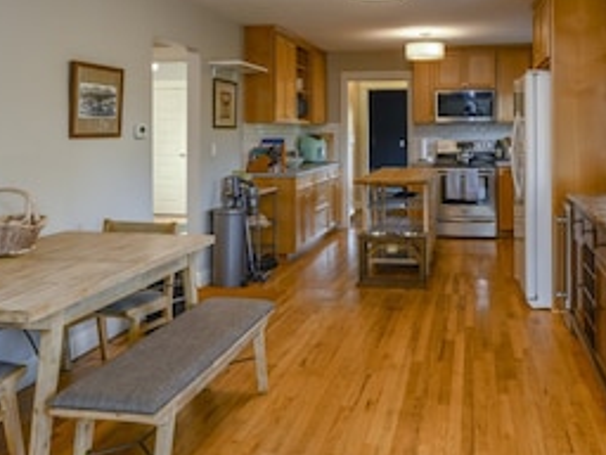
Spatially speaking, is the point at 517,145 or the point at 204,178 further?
the point at 204,178

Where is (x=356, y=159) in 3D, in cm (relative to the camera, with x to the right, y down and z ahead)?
(92, -110, 874)

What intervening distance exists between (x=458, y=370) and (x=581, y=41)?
7.83 feet

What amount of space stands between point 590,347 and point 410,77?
4.68 m

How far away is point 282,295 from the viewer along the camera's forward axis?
485 centimetres

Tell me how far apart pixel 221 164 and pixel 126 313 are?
8.49 feet

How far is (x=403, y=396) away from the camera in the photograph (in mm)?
2871

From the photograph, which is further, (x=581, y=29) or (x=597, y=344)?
(x=581, y=29)

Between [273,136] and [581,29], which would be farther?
[273,136]

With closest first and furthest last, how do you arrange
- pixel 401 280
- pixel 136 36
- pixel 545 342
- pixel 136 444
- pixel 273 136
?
pixel 136 444
pixel 545 342
pixel 136 36
pixel 401 280
pixel 273 136

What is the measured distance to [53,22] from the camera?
10.8 ft

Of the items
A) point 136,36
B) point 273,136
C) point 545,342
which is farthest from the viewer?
point 273,136

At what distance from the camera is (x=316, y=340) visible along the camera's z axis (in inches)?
148

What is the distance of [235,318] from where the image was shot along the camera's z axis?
2.75 metres

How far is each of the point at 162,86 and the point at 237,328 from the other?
16.8 ft

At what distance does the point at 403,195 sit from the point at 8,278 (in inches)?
176

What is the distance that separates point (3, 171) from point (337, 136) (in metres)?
4.84

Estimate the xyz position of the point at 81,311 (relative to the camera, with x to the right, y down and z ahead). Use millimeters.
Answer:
(-806, 297, 2464)

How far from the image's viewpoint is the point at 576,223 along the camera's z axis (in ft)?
10.7

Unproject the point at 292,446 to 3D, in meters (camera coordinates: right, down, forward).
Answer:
(0.00, 0.89, 2.53)

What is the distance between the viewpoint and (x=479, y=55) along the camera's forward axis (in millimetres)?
6418

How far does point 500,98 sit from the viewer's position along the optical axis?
6.43 meters

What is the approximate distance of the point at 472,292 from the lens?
4.57 m
